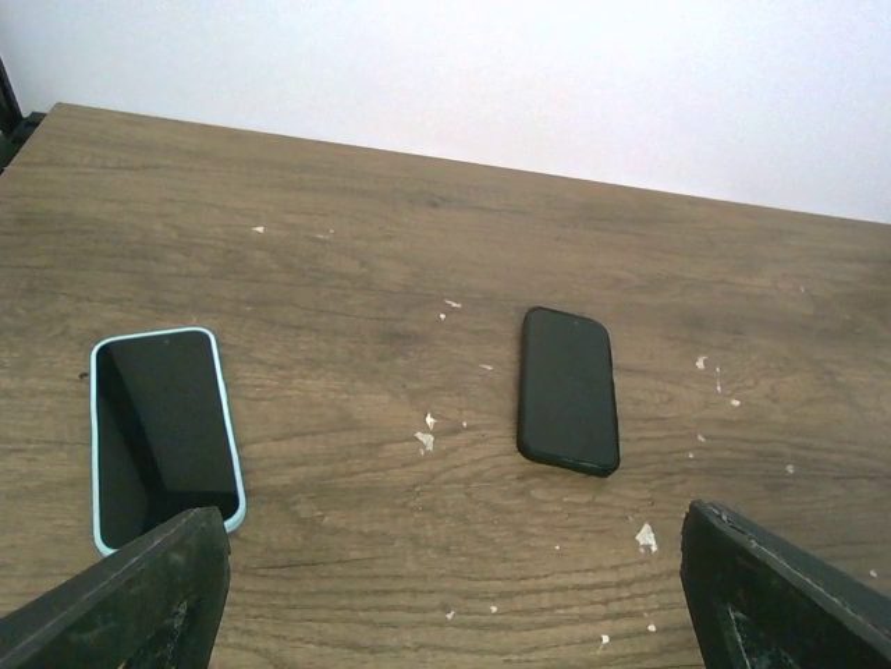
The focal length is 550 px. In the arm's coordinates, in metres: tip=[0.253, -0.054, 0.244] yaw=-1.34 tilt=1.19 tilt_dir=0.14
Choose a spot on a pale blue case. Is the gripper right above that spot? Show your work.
Pale blue case: pixel (95, 446)
Spot straight below the gripper: below the image
Error right in the image ≈ -0.166 m
Error up in the image ≈ 0.130 m
Image right, in the arm's axes = (cos(yaw), sin(yaw)) = (cos(-1.34), sin(-1.34)) = (0.229, -0.973)
Image up, in the arm's axes = (-sin(yaw), cos(yaw)) = (0.973, 0.229)
Move = error right · image right + error up · image up = -0.166 · (0.229, -0.973) + 0.130 · (0.973, 0.229) = (0.088, 0.191) m
Goal = tip + move = (0.253, -0.054) + (0.088, 0.191) = (0.341, 0.137) m
Distance to move = √(0.088² + 0.191²) = 0.210 m
Lined up (within 0.02 m)? 0.210 ≥ 0.02, so no
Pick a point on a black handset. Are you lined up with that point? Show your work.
Black handset: pixel (568, 390)
Spot straight below the gripper: below the image
Error right in the image ≈ 0.142 m
Error up in the image ≈ 0.219 m
Image right, in the arm's axes = (cos(yaw), sin(yaw)) = (cos(-1.34), sin(-1.34)) = (0.229, -0.973)
Image up, in the arm's axes = (-sin(yaw), cos(yaw)) = (0.973, 0.229)
Move = error right · image right + error up · image up = 0.142 · (0.229, -0.973) + 0.219 · (0.973, 0.229) = (0.246, -0.088) m
Goal = tip + move = (0.253, -0.054) + (0.246, -0.088) = (0.499, -0.142) m
Distance to move = √(0.246² + (-0.088)²) = 0.261 m
Lined up (within 0.02 m)? 0.261 ≥ 0.02, so no
